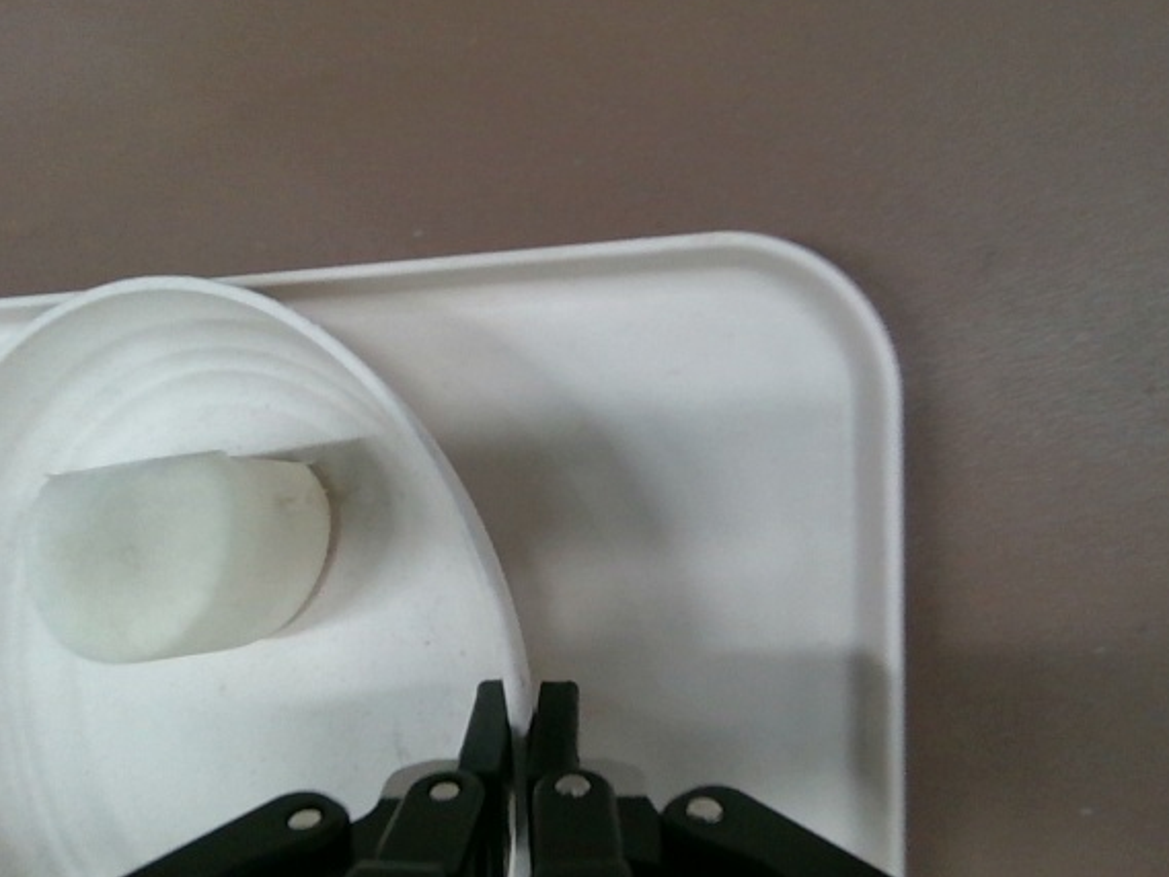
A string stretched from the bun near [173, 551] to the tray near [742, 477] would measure 12 cm.
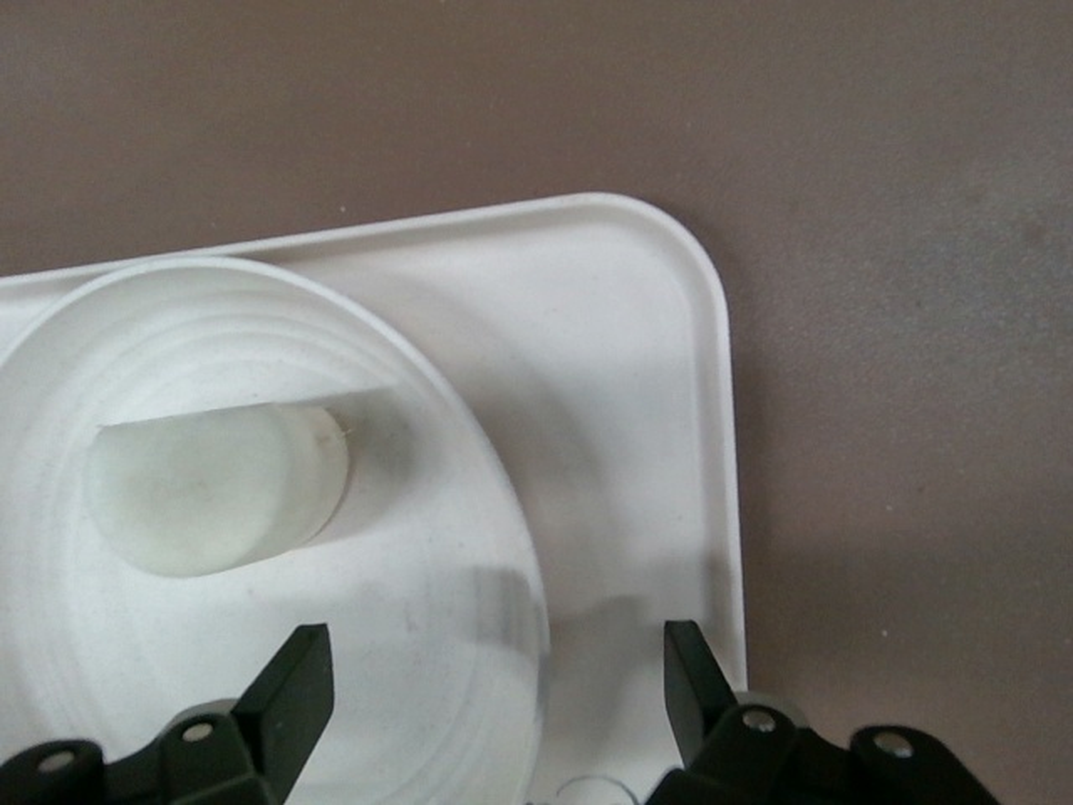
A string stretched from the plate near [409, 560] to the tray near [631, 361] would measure 9 cm.
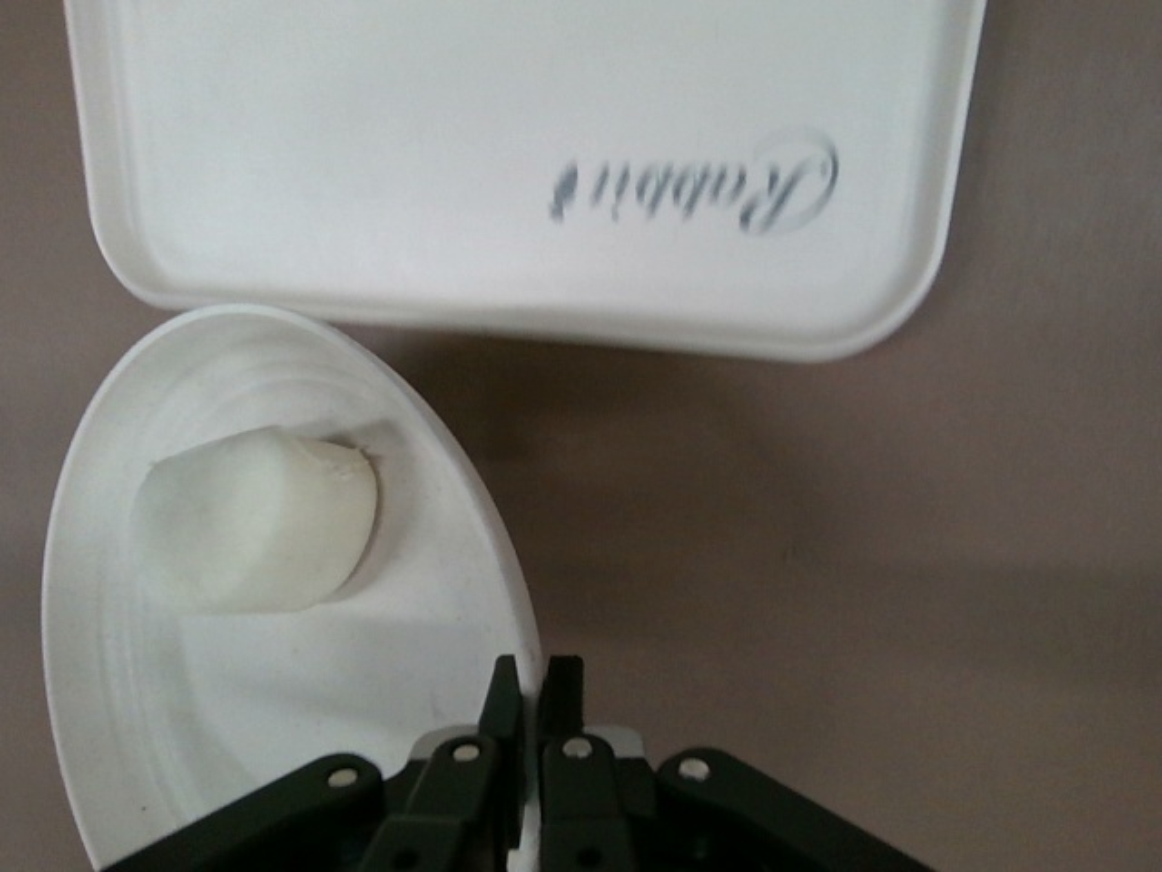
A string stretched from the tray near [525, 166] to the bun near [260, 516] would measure 13 cm.
